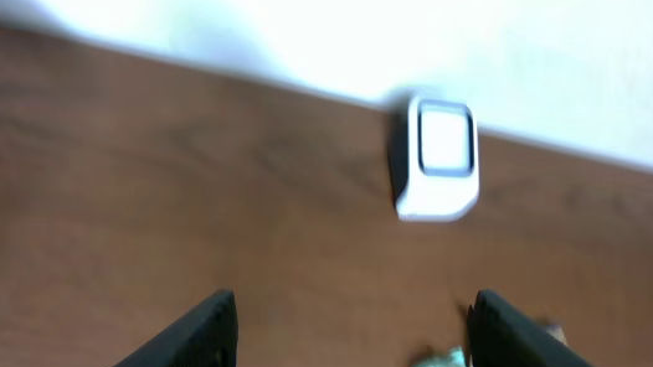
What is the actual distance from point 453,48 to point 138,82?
13.75 inches

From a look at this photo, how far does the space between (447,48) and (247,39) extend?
221 mm

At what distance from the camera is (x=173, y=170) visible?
41.9cm

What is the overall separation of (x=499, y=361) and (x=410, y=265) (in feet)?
1.262

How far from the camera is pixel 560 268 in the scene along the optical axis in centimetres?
50.0

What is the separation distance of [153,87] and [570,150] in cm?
58.8

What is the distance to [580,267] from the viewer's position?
20.05 inches

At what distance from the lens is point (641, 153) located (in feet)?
1.969

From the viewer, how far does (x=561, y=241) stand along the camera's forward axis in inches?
20.42

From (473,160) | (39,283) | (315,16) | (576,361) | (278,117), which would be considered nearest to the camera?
(576,361)

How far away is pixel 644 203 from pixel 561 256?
21.8cm

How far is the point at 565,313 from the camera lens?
0.473 metres

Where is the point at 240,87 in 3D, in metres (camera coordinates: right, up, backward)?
(-0.101, 0.114, -0.481)

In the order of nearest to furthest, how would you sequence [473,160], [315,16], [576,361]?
1. [576,361]
2. [315,16]
3. [473,160]

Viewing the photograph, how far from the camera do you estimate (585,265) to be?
1.683 ft

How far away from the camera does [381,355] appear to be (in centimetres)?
39.7

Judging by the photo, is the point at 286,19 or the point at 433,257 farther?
the point at 433,257

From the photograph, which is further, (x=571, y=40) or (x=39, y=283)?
(x=571, y=40)

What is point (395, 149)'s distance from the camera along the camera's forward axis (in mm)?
481

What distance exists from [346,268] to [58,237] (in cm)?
26.6

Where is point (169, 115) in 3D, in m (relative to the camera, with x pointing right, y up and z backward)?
(-0.169, 0.073, -0.443)

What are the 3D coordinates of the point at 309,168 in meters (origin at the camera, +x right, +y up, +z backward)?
(-0.018, 0.018, -0.462)

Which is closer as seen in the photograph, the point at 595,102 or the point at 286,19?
the point at 286,19
